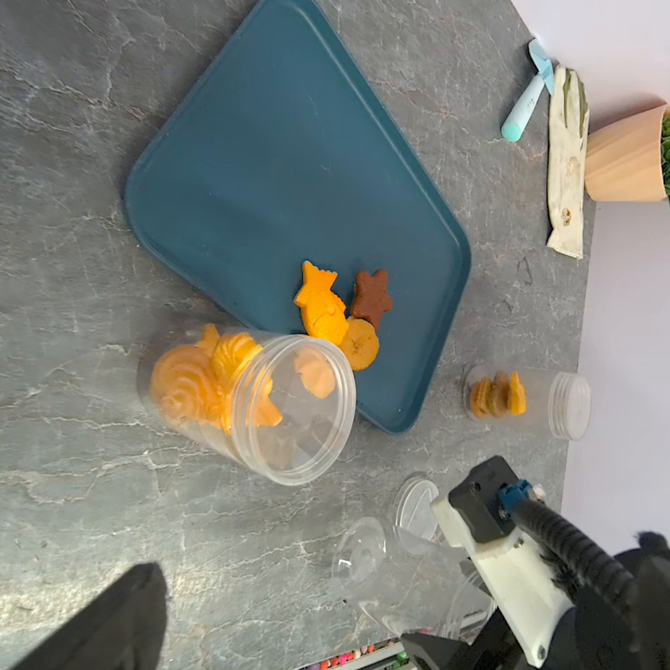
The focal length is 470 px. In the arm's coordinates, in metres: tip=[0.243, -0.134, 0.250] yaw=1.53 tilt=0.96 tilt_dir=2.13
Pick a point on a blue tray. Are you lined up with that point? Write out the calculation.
Blue tray: pixel (264, 151)
Going straight down, the gripper lands at: (49, 434)
Error right in the picture ≈ 0.123 m
Error up in the picture ≈ 0.169 m
Picture right, in the arm's axes = (cos(yaw), sin(yaw)) = (cos(1.53), sin(1.53)) = (0.041, 0.999)
Picture up, in the arm's axes = (-sin(yaw), cos(yaw)) = (-0.999, 0.041)
Move = error right · picture right + error up · picture up = 0.123 · (0.041, 0.999) + 0.169 · (-0.999, 0.041) = (-0.164, 0.130) m
Target = tip + move = (0.243, -0.134) + (-0.164, 0.130) = (0.079, -0.004) m
Length of the move = √((-0.164)² + 0.130²) = 0.209 m
Lined up (within 0.02 m)? 0.209 ≥ 0.02, so no
